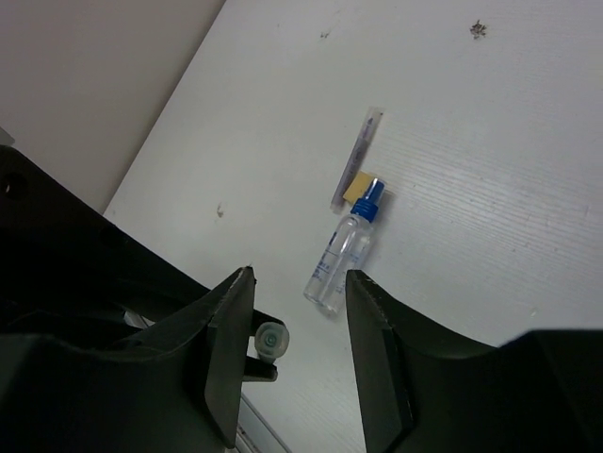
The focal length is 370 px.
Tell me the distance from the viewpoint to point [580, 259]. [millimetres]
260 mm.
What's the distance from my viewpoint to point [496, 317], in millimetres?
278 mm.
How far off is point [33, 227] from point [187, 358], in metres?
0.073 m.
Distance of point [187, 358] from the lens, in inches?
2.8 in.
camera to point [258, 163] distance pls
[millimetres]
482 mm.
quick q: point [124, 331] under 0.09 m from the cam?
No.
